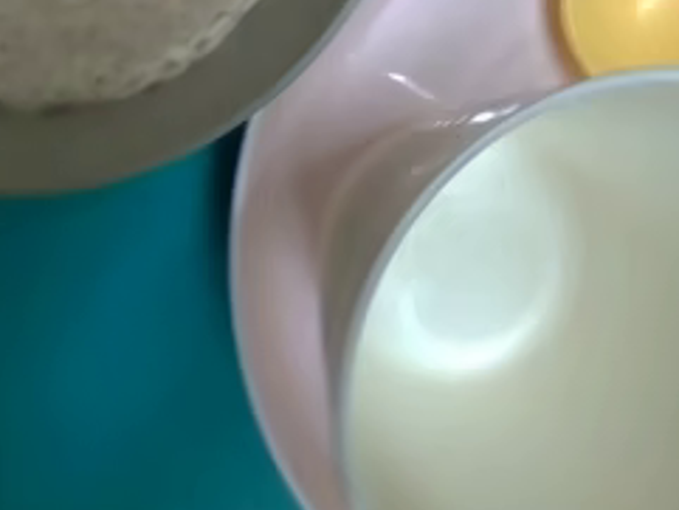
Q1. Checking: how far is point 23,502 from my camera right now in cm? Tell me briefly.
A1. Depth: 19.0 centimetres.

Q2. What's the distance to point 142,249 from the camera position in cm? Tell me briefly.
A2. Its depth is about 18.4 centimetres.

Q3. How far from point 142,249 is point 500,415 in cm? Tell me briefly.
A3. It comes to 7.8 centimetres.

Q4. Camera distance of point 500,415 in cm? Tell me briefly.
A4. 18.1 centimetres, roughly.

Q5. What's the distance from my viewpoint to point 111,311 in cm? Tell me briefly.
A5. Maybe 18.5 centimetres.

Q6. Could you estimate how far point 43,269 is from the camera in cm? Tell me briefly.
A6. Depth: 18.1 centimetres.

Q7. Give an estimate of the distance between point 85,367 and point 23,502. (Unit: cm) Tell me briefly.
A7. Looks like 3.1 centimetres.

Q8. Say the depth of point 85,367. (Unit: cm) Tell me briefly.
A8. The depth is 18.6 centimetres.

